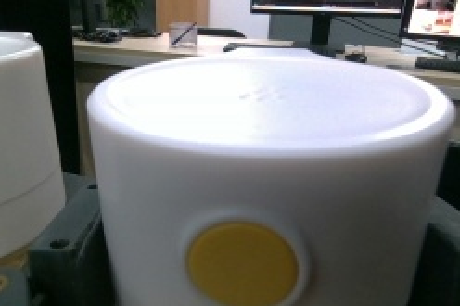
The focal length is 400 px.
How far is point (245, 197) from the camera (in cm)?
5.4
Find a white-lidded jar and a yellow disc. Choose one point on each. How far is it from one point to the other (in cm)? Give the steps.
White-lidded jar: pixel (271, 149), depth ~ 5.2 cm
Yellow disc: pixel (243, 266), depth ~ 5.8 cm
Difference across the image ~ 1.7 cm
Depth difference = 5.8 - 5.2 = 0.6 cm
Total distance = sqrt(difference across the image**2 + depth difference**2) = sqrt(1.7**2 + 0.6**2) = 1.8 cm
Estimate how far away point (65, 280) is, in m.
0.07
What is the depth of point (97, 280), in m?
0.08
